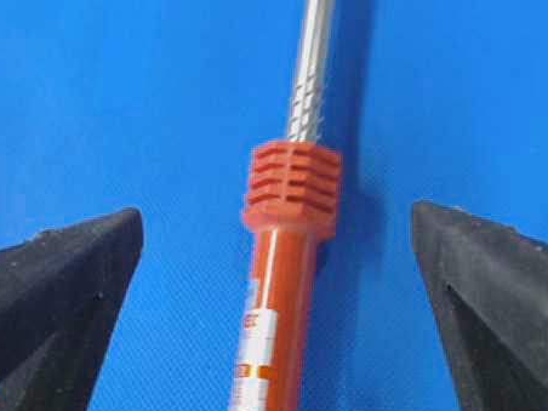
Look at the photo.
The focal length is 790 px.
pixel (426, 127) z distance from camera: 23.0 cm
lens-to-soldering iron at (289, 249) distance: 20.5 cm
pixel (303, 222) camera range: 20.6 cm
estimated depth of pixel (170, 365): 21.7 cm
